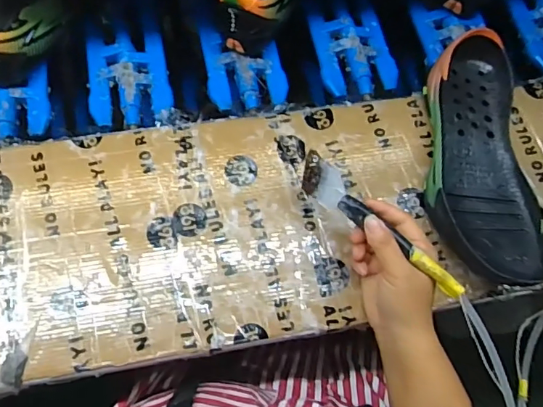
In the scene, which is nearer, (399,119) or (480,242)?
(480,242)

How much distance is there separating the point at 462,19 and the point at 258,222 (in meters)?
0.404

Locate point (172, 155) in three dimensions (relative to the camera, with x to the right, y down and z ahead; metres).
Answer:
(-0.104, -0.050, 0.496)

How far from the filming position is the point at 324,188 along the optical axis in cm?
45.8

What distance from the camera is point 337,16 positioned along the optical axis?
63.6 cm

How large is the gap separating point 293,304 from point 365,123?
21.7 centimetres

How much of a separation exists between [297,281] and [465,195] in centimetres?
20.1

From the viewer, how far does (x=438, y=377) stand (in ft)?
1.373

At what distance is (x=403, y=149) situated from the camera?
53.9 centimetres

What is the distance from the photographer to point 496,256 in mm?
489

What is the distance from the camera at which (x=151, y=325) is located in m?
0.441

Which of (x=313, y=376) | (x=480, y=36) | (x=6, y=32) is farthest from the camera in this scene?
(x=313, y=376)

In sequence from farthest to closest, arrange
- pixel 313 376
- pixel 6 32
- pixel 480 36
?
1. pixel 313 376
2. pixel 480 36
3. pixel 6 32

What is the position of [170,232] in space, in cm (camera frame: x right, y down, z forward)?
(-10.1, 2.9, 47.2)

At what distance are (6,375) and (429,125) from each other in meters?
0.493

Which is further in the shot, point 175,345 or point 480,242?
point 480,242

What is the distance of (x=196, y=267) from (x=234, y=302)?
0.166 ft

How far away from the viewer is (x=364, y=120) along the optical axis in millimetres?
545

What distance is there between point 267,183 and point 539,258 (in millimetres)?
274

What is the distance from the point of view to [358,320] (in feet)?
1.554

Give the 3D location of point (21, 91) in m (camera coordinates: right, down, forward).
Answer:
(-0.290, -0.129, 0.536)

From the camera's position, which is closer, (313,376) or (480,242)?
(480,242)

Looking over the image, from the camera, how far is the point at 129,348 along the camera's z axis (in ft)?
1.417
